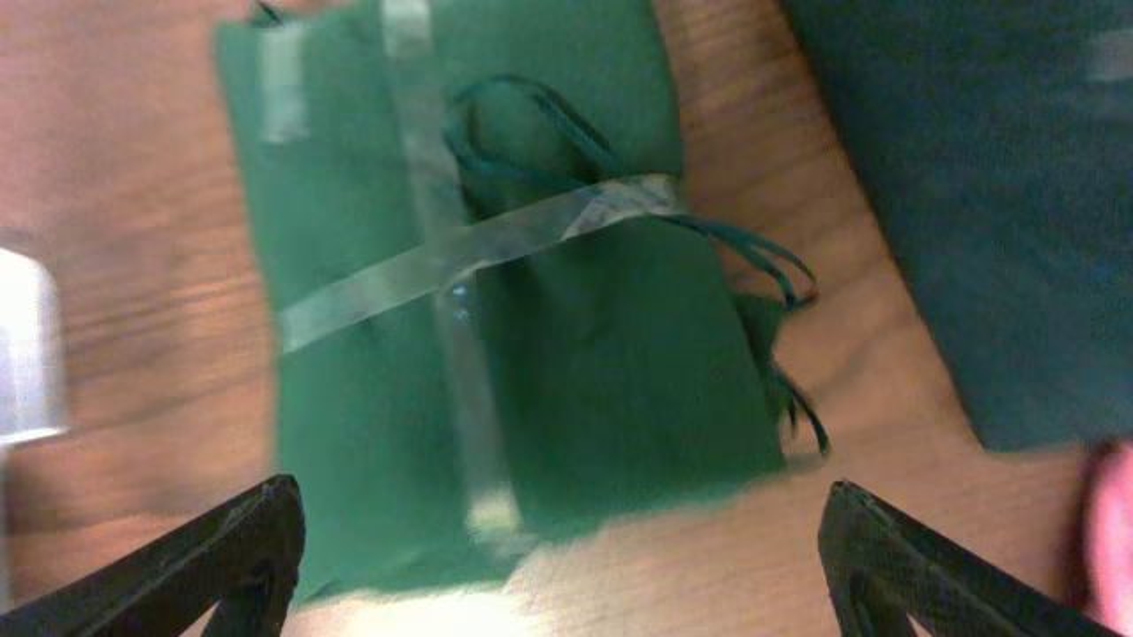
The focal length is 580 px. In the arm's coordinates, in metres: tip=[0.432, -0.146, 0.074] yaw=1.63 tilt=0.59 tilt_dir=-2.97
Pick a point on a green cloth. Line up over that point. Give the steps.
Green cloth: pixel (639, 400)
Spot straight below the gripper: (575, 488)
Gap right in the picture ≈ 0.016 m
Gap up in the picture ≈ 0.021 m
Picture right, in the arm's axes = (cos(yaw), sin(yaw)) = (cos(1.63), sin(1.63)) = (-0.059, 0.998)
Picture up, in the arm's axes = (-sin(yaw), cos(yaw)) = (-0.998, -0.059)
Move = gap right × picture right + gap up × picture up = 0.016 × (-0.059, 0.998) + 0.021 × (-0.998, -0.059) = (-0.022, 0.015) m
Goal = tip + move = (0.432, -0.146) + (-0.022, 0.015) = (0.410, -0.131) m
Length of the move = √((-0.022)² + 0.015²) = 0.027 m
Lined up before the move (within 0.02 m)? 0.027 ≥ 0.02, so no
